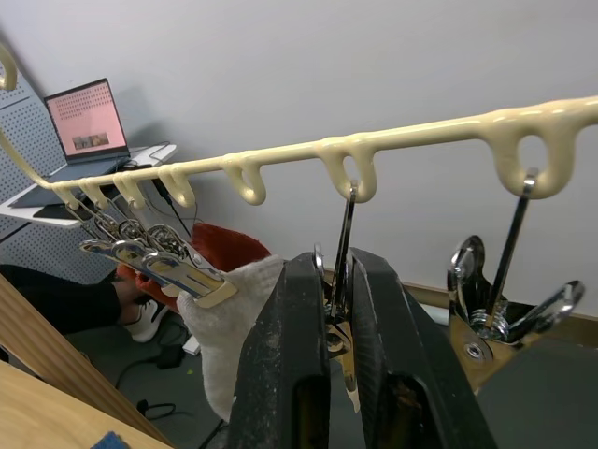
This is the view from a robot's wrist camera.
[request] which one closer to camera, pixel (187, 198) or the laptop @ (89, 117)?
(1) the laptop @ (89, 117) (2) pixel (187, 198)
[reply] 2
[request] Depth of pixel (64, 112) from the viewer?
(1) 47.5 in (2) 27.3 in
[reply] 1
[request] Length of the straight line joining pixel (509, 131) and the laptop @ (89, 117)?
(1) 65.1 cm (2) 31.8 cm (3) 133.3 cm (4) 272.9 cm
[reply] 3
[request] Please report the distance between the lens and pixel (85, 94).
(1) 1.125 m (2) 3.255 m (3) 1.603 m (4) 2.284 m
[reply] 1
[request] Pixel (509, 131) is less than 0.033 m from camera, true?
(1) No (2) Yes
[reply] 1
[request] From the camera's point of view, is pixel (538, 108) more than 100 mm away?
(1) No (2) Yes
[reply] 1
